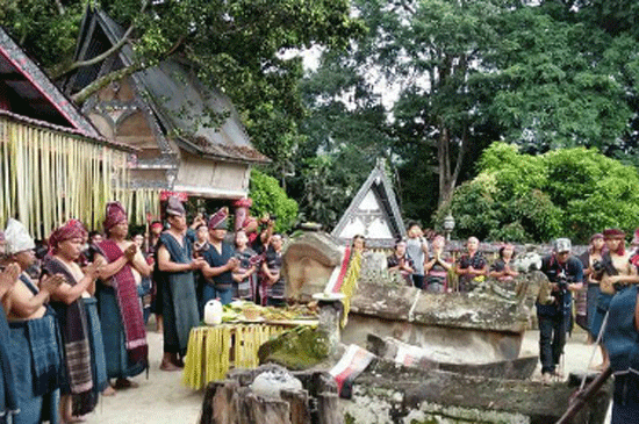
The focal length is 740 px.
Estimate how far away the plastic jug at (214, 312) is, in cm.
692.6
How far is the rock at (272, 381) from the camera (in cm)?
333.0
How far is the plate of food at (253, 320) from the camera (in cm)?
704.1
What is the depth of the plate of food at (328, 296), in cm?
616.8
